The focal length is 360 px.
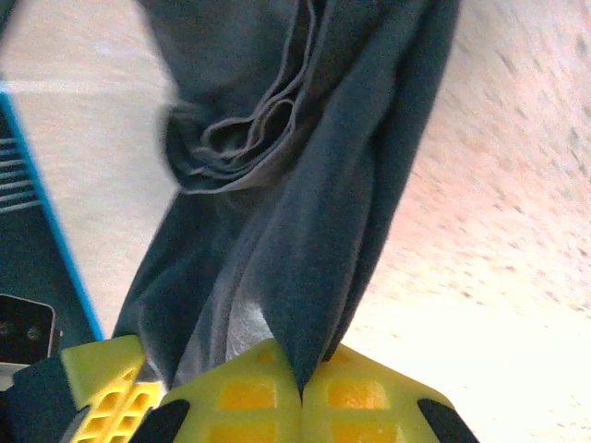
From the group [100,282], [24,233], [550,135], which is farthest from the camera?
[24,233]

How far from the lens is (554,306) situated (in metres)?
0.171

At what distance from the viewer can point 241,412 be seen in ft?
0.206

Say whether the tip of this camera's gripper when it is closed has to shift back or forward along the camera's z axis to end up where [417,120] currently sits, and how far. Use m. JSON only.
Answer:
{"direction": "forward", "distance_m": 0.053}

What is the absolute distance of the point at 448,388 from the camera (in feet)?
0.729

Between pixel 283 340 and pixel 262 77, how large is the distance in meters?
0.178

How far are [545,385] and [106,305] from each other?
57.3 centimetres

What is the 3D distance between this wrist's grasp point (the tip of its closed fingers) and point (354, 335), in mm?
175

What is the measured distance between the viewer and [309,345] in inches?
3.24

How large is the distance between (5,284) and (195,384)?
0.706 metres

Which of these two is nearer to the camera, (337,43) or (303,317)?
(303,317)

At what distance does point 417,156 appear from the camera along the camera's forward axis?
0.190 meters

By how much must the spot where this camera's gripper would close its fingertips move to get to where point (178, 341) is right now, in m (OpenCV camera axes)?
(-0.065, 0.028, 0.100)

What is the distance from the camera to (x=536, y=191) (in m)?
0.162

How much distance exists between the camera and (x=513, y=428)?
0.204 metres

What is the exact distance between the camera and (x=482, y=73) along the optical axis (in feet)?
0.526

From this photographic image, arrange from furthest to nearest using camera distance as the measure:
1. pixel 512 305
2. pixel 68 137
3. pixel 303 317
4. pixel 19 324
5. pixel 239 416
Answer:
pixel 68 137 → pixel 19 324 → pixel 512 305 → pixel 303 317 → pixel 239 416

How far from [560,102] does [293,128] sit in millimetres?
116

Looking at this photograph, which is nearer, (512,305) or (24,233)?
(512,305)

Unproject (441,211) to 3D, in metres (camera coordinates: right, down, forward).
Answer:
(0.077, -0.007, 0.191)

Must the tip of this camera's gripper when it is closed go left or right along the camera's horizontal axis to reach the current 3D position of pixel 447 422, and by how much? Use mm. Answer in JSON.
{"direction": "right", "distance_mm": 22}

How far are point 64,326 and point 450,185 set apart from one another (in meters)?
0.717

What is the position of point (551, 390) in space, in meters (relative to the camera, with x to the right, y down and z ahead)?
(0.131, 0.085, 0.184)

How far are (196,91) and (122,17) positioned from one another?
0.425ft

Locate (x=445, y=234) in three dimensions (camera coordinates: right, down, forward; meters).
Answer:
(0.080, 0.005, 0.194)

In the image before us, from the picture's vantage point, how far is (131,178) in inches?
15.29

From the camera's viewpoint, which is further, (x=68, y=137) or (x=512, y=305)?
(x=68, y=137)
